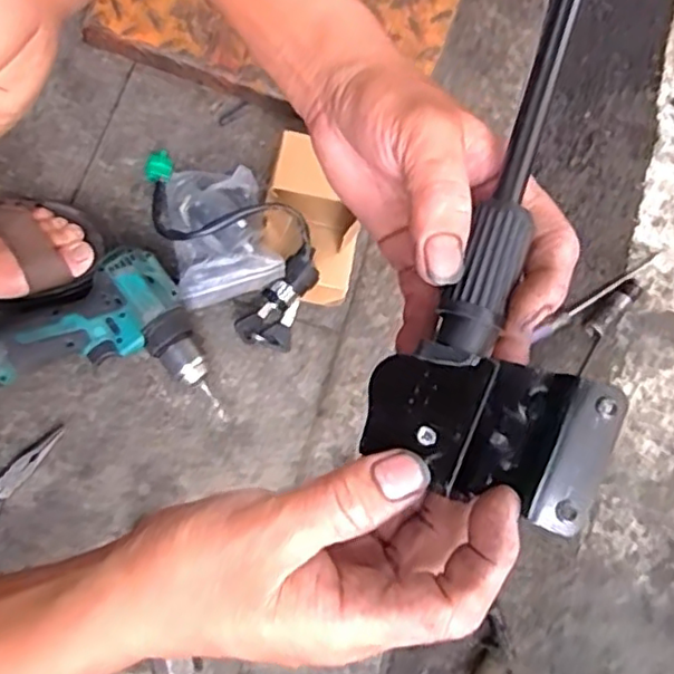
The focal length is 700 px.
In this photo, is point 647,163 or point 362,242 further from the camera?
point 647,163

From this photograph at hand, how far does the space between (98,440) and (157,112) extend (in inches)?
13.40

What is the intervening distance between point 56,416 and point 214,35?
41.5 cm

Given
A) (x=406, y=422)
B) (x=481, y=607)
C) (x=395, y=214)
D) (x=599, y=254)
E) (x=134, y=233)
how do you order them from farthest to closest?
1. (x=599, y=254)
2. (x=134, y=233)
3. (x=395, y=214)
4. (x=406, y=422)
5. (x=481, y=607)

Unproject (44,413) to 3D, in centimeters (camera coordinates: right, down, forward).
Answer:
(-27.2, 6.9, 64.8)

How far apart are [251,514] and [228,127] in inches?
21.84

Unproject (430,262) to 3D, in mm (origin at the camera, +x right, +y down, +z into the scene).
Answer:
(35, -29, 268)

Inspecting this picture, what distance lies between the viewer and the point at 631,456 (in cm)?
75.2

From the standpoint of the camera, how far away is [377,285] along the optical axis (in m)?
0.712

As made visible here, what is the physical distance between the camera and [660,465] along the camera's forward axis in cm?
75.1

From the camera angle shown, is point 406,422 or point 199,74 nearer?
point 406,422

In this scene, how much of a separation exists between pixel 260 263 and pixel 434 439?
1.397 feet

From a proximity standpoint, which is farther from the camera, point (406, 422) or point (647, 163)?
point (647, 163)

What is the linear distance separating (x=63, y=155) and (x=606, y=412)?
618mm

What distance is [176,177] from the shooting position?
68.3cm

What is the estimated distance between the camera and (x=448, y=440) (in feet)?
0.874

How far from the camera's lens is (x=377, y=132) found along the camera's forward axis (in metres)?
0.283

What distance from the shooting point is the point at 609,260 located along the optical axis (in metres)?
0.794

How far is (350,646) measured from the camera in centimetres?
25.0

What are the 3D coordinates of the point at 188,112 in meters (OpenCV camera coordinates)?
(-0.160, -0.241, 0.722)

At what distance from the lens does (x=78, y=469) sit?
649mm

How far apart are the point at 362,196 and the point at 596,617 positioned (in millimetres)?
558

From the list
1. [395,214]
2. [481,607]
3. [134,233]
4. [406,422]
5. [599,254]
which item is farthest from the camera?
[599,254]
